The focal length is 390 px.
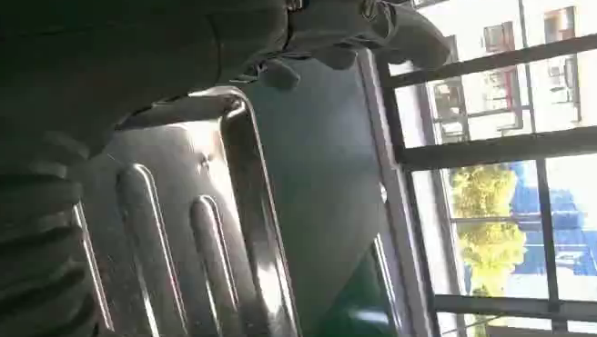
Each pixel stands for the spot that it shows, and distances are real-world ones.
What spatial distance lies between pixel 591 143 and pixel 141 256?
8.008 ft

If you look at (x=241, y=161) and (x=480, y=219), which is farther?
(x=480, y=219)

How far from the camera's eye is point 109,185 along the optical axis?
0.707ft

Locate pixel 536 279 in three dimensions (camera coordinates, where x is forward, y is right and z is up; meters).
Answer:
(2.250, 1.450, -0.677)

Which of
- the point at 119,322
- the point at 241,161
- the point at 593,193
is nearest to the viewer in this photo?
the point at 119,322

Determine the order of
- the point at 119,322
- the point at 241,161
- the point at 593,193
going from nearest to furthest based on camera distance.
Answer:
the point at 119,322, the point at 241,161, the point at 593,193

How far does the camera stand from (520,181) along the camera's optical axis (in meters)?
2.255

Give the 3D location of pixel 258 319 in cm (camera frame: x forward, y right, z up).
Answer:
(28.6, -2.9, -11.1)

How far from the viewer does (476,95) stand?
2.415 meters

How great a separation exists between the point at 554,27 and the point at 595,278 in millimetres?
1471

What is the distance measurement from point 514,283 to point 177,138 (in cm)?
262.0

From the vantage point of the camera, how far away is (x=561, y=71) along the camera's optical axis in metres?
2.150

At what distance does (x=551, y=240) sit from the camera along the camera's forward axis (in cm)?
218.9

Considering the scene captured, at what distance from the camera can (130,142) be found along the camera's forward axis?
0.757ft

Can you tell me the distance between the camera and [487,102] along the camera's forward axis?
2.386m

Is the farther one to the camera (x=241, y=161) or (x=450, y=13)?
(x=450, y=13)

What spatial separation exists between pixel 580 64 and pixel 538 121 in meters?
0.377

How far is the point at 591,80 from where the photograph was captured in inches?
81.53

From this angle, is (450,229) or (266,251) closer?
(266,251)

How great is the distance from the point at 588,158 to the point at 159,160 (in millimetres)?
2478

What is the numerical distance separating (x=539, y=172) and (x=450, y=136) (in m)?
0.572

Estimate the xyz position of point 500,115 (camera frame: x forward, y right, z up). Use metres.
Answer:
(2.347, 1.264, 0.330)

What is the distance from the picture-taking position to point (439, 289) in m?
2.598
